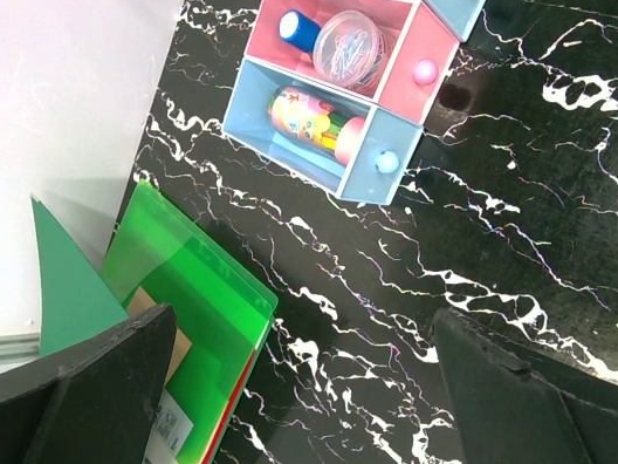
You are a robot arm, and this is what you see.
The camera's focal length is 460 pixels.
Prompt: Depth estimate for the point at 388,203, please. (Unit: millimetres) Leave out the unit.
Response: 406

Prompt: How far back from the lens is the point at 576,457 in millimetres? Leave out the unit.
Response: 70

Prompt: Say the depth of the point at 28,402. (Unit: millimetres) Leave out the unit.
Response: 71

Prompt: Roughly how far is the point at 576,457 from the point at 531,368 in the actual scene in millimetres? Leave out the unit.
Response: 22

